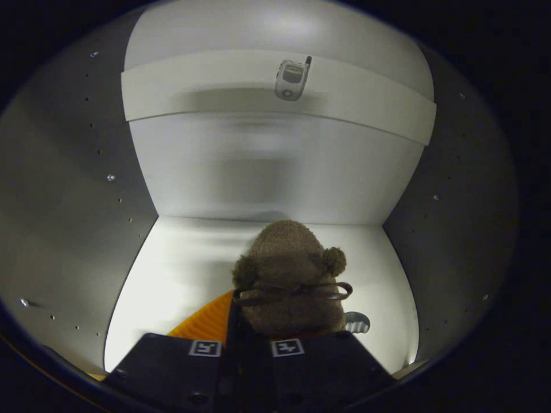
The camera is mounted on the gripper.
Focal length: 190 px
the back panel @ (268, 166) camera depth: 17.0cm
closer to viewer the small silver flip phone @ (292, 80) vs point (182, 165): the small silver flip phone @ (292, 80)
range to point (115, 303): 10.9cm
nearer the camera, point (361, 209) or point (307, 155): point (307, 155)
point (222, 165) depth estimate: 16.4cm
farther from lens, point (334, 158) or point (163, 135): point (334, 158)
